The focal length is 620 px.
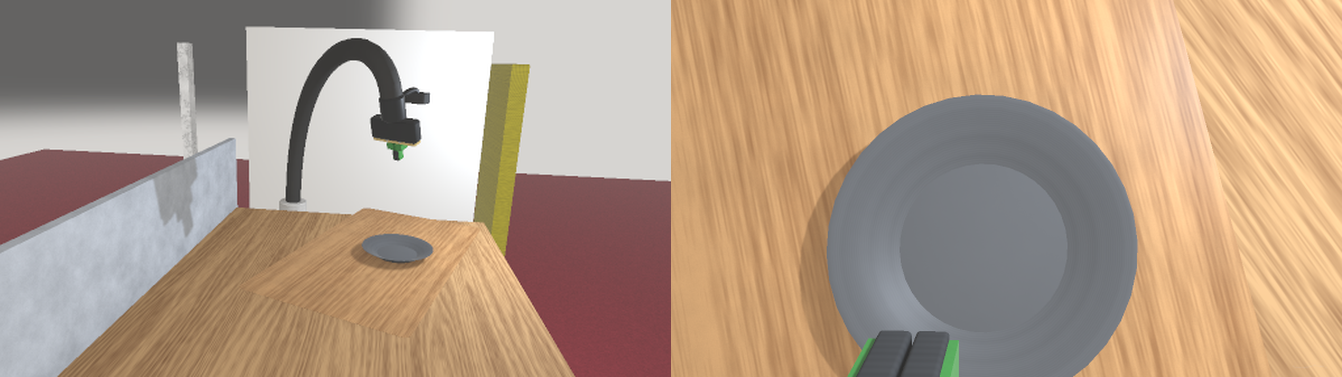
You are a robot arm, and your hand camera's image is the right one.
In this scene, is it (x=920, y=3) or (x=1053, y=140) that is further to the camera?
(x=920, y=3)

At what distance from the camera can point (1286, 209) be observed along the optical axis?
37.0 cm

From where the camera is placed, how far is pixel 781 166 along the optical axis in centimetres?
38.1

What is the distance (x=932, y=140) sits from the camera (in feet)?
1.20

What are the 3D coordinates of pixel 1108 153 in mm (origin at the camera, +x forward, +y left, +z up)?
(376, -62, 21)

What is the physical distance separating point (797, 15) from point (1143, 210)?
0.25 metres

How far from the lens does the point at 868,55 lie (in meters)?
0.39

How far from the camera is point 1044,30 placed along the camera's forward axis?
384mm

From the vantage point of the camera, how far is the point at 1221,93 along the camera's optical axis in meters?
0.38

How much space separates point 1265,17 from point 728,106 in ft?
1.11

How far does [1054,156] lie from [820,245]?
0.498ft

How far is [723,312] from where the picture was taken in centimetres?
37.4

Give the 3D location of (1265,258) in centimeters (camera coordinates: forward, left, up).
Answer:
(36.8, -15.5, -4.1)

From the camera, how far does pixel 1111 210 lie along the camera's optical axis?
0.35 m

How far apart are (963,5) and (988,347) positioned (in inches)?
8.25

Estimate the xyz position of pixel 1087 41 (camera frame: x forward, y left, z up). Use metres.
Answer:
(0.383, -0.051, 0.091)

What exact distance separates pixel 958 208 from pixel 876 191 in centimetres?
4.9

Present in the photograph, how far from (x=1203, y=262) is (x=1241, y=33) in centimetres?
14.4

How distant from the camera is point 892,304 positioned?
14.23 inches
